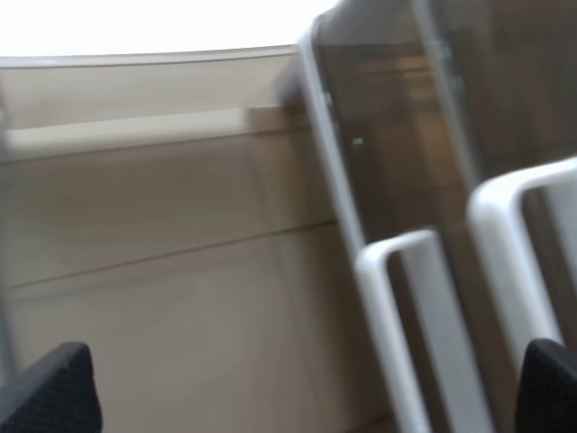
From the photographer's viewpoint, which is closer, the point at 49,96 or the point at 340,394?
the point at 49,96

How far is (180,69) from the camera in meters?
0.279

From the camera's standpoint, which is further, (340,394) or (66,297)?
(340,394)

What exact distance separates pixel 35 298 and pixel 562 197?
0.254 meters

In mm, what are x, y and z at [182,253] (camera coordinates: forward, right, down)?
(324, -63, 21)

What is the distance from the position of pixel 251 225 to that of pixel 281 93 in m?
0.083

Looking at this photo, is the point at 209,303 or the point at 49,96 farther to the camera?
the point at 209,303

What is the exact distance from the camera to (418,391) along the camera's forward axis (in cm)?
22.3

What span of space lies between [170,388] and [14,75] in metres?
0.181

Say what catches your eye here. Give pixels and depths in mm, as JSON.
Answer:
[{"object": "handle", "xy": [509, 257], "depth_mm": 132}]

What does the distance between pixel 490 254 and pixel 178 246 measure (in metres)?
0.220

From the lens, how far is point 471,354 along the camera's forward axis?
0.217m

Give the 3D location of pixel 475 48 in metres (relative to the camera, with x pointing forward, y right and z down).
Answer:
(0.192, 0.064, -0.059)

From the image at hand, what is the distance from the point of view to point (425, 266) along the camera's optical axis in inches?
8.82

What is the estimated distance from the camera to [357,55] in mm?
254

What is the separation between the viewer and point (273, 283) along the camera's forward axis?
343 mm

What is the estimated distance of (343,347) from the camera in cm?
35.5

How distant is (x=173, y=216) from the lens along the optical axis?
324mm
